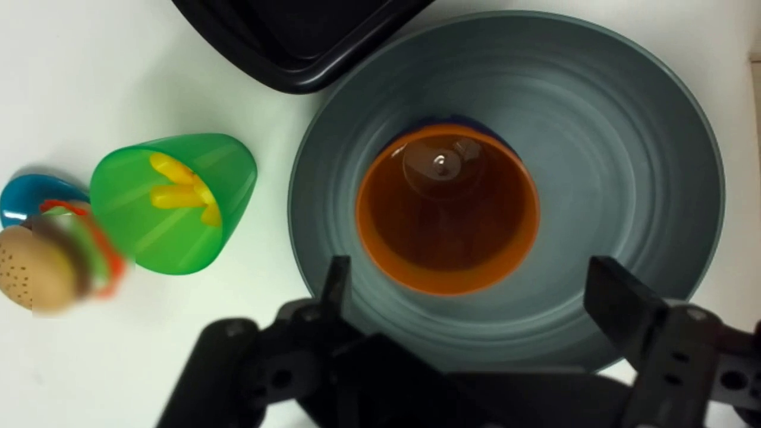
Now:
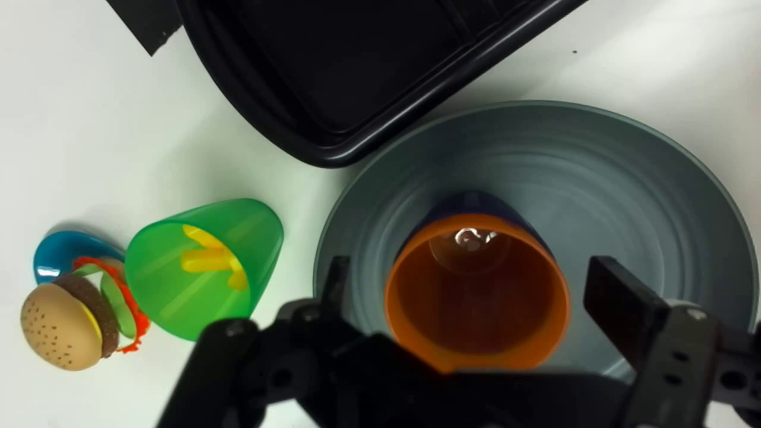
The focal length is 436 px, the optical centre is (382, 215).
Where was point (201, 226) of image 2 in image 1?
[168, 152]
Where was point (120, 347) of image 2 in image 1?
[94, 289]
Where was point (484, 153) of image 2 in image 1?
[459, 74]
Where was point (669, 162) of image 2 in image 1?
[642, 76]
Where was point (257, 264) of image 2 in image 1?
[228, 194]
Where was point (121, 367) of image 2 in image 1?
[101, 315]
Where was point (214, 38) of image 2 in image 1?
out of view
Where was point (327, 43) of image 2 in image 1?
out of view
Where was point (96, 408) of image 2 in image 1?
[78, 357]
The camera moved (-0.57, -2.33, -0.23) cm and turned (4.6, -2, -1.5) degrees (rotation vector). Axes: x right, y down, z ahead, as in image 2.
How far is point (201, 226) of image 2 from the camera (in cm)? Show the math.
Same point in image 1: (168, 152)
Lens distortion: small
Without the rotation = (168, 152) rotated by (-4.6, 2, 1.5) degrees = (190, 183)
Disparity in y = 183 − 226 = -43 px
Pixels from centre = 183 − 215 = -32 px
Depth = (focal length × move down − pixels from centre × move ahead) / disparity = (436 × (-2.33) − (-32) × (-0.23)) / (-43) = (-1015.88 − 7.36) / (-43) = -1023.24 / (-43) = 23.8 cm
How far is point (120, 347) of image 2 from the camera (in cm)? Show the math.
Same point in image 1: (94, 289)
Lens distortion: small
Without the rotation = (94, 289) rotated by (-4.6, 2, 1.5) degrees = (109, 316)
Disparity in y = 316 − 347 = -31 px
Pixels from centre = 316 − 215 = 101 px
Depth = (focal length × move down − pixels from centre × move ahead) / disparity = (436 × (-2.33) − 101 × (-0.23)) / (-31) = (-1015.88 − (-23.23)) / (-31) = -992.65 / (-31) = 32.0 cm
